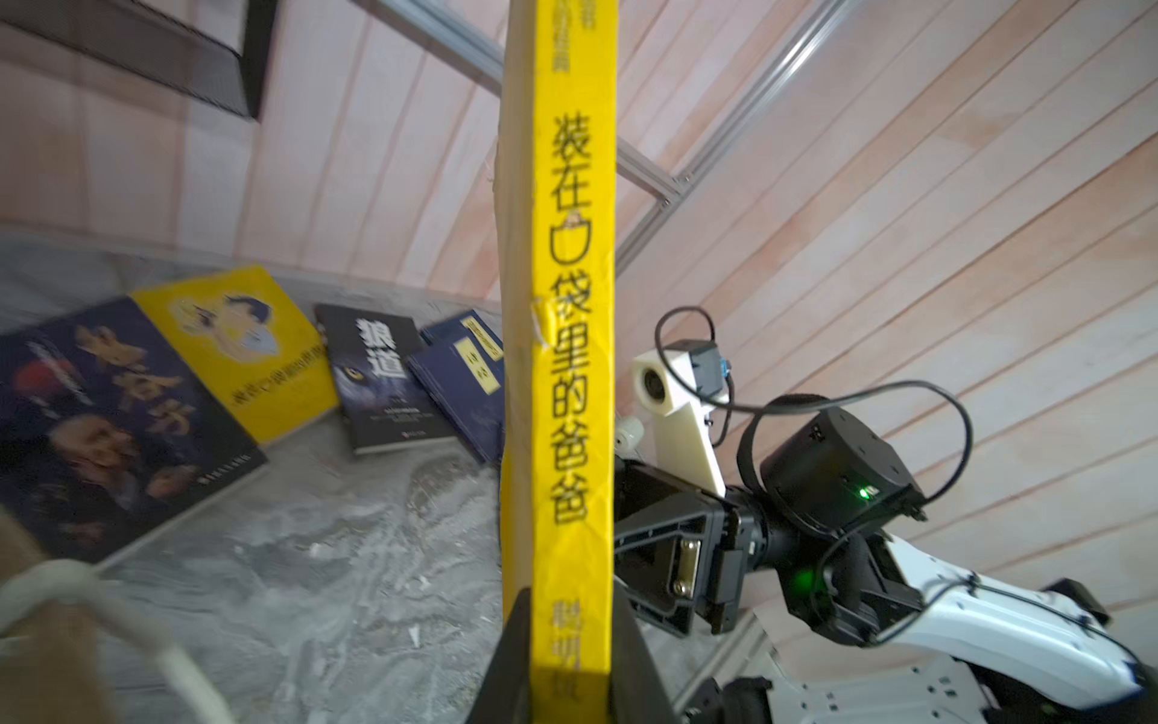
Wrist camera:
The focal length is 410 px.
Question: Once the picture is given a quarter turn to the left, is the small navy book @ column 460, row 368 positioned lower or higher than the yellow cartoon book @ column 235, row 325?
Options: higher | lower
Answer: higher

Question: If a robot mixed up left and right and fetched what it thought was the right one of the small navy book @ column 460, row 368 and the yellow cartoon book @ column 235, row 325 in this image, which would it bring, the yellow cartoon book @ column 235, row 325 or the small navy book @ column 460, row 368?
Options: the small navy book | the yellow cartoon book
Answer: the yellow cartoon book

